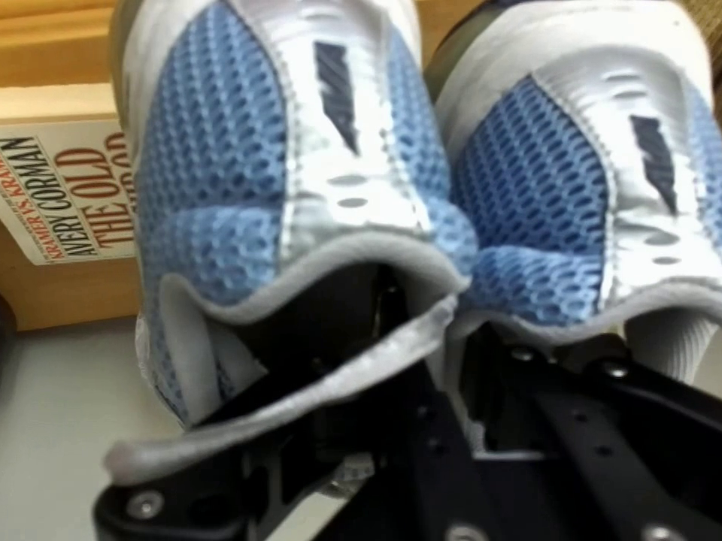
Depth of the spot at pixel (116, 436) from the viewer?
36.6 centimetres
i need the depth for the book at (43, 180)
24.6 centimetres
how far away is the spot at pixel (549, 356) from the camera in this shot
12.7 centimetres
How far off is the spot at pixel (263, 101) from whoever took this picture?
9.6 centimetres
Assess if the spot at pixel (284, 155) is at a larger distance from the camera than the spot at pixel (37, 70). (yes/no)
no
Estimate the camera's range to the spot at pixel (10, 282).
32.6 centimetres
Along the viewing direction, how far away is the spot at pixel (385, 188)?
9.4 centimetres
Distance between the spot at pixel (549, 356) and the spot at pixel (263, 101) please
8.3 centimetres
